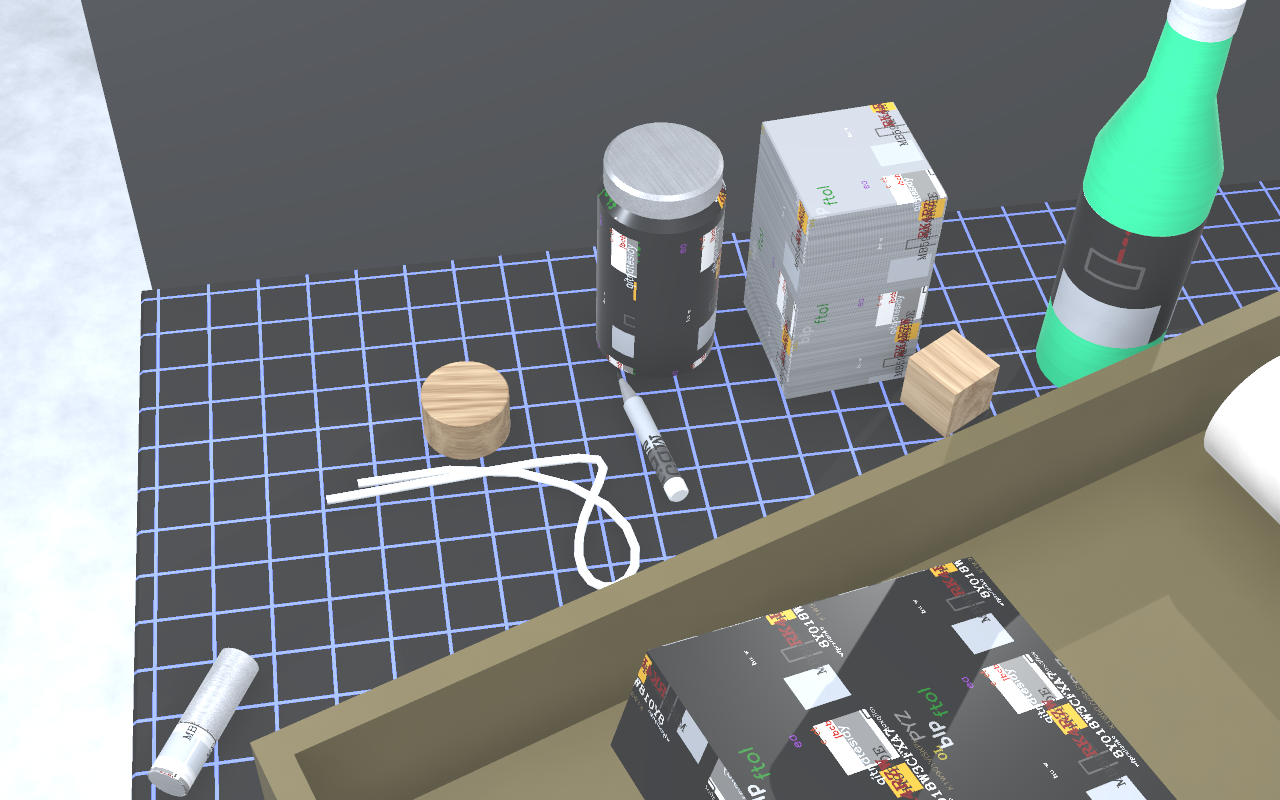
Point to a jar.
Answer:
[659, 249]

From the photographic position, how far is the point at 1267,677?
2.598 ft

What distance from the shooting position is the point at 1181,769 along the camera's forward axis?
0.759 meters

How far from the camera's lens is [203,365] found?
904mm

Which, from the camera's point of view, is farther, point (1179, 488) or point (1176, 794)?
point (1179, 488)

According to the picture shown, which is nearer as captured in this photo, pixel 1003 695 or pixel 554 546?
pixel 1003 695

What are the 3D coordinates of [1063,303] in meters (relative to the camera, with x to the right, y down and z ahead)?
(0.211, -0.048, 0.879)

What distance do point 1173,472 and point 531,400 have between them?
0.321 meters

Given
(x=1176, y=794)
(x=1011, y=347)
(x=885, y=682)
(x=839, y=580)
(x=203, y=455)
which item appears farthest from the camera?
(x=1011, y=347)

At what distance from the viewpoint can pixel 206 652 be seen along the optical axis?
0.788 m

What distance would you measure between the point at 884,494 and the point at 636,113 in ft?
1.151

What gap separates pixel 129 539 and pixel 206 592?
0.960 m

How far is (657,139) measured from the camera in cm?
84.0

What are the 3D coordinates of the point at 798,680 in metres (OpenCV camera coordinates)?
(0.061, 0.108, 0.682)

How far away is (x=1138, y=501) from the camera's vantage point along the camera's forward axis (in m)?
0.858

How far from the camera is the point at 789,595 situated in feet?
2.576

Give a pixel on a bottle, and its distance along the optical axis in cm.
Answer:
(1142, 202), 80.7 cm

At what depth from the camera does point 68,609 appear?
1.664 meters

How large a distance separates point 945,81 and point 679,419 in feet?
0.994
